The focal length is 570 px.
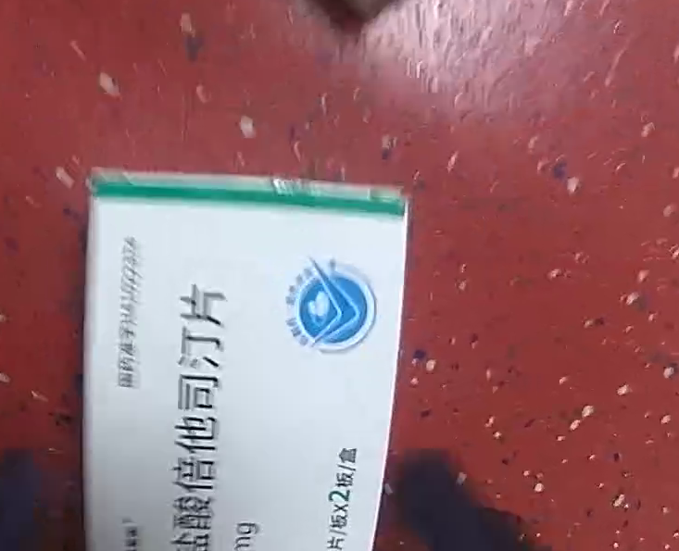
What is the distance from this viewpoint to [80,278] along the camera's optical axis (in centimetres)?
12.0

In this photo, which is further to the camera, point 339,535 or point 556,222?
point 556,222

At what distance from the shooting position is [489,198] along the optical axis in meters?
0.140

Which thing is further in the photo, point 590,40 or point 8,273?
point 590,40

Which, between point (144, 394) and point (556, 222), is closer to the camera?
point (144, 394)

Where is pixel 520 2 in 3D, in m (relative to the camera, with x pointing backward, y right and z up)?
(-0.143, 0.054, 0.076)

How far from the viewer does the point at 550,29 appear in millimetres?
145

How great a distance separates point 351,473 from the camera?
0.112 meters

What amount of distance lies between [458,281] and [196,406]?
70 mm

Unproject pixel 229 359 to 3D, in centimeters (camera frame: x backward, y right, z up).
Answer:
(-10.6, -2.1, -1.6)

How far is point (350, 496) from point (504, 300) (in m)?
0.062

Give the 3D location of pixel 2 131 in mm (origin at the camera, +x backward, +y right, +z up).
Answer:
(-115, -78, 36)

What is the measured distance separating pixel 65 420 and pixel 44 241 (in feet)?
0.140

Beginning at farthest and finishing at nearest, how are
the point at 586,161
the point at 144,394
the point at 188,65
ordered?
the point at 586,161, the point at 188,65, the point at 144,394

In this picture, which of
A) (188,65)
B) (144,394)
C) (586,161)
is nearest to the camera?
(144,394)

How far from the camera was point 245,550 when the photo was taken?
0.107 m

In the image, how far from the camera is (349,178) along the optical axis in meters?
0.132

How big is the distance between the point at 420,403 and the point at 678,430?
0.094m

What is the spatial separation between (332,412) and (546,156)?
8.8cm

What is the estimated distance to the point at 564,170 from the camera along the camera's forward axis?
145 mm

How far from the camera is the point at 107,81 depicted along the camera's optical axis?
121 millimetres

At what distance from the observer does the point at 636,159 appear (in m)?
0.150

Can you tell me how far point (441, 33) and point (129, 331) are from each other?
10.5cm
